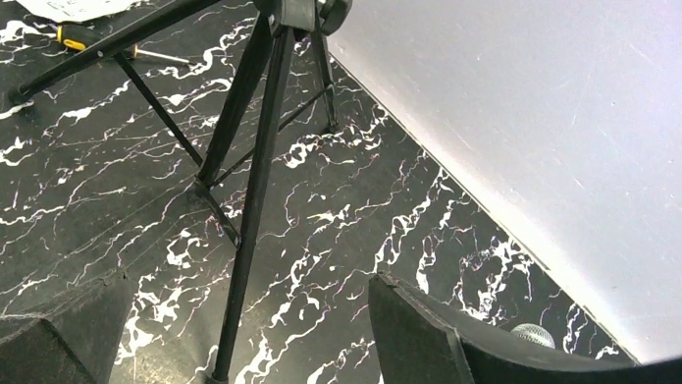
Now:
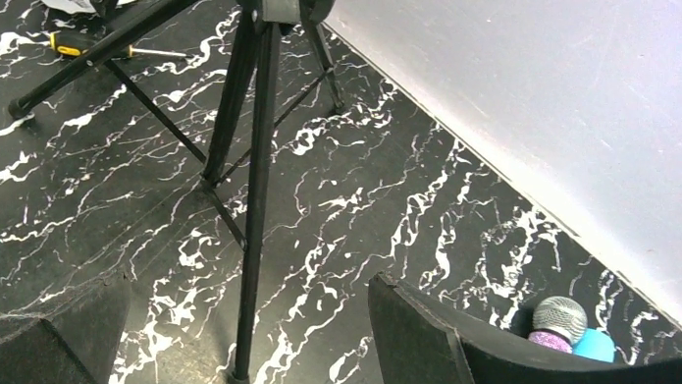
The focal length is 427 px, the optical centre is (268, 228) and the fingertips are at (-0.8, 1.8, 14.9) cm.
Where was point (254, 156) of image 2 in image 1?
[258, 156]
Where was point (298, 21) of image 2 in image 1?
[312, 28]
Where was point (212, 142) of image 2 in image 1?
[211, 145]
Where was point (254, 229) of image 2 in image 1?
[249, 229]
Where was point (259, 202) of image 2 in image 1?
[257, 202]
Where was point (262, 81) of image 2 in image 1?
[271, 85]
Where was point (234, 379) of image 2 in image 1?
[213, 380]
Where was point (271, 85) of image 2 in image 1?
[280, 90]
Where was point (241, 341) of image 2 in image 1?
[225, 342]
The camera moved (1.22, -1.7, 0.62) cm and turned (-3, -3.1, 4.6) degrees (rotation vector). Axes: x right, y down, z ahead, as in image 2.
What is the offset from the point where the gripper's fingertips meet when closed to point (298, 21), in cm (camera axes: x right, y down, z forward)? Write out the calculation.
Match in image 1: (312, 28)
Lens distortion: small
With the camera's turn undone = (312, 28) rotated by (3, 3.1, -4.6) degrees = (319, -5)
Shift in y = -5 − 21 = -26 px
Pixels from centre = -5 − 228 = -233 px
Depth = (focal length × move down − pixels from centre × move ahead) ÷ shift = (427 × (-1.7) − (-233) × 0.62) ÷ (-26) = (-725.9 − (-144.46)) ÷ (-26) = -581.44 ÷ (-26) = 22.4 cm
Right of the camera = (x − centre x) × depth ÷ focal length = (298 − 268) × 22.4 ÷ 427 = 1.6 cm
Down from the camera = (y − centre y) × depth ÷ focal length = (21 − 228) × 22.4 ÷ 427 = -10.9 cm
From the fingertips = (right, down, depth) − fingertips = (1.6, -10.9, 22.4) − (-0.8, 1.8, 14.9) = (2.4, -12.7, 7.5) cm
Between the fingers? no
